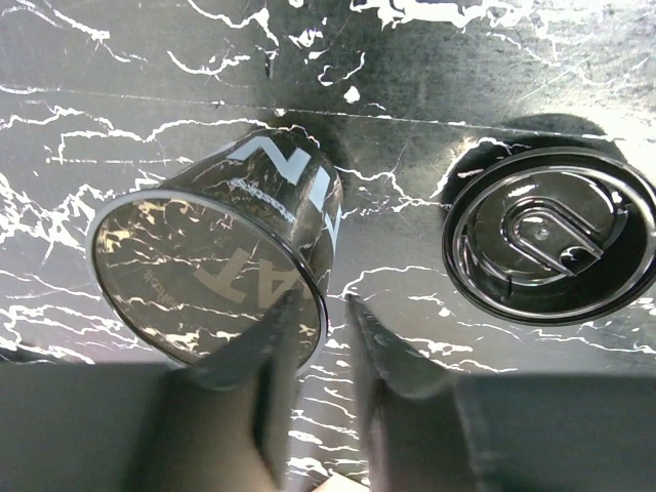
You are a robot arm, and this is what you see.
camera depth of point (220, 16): 17.1 centimeters.
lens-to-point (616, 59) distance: 14.8 centimeters.
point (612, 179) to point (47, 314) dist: 41.5 centimeters.
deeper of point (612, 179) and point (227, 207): Point (612, 179).
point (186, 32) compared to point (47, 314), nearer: Point (186, 32).
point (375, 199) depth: 20.6 centimeters.
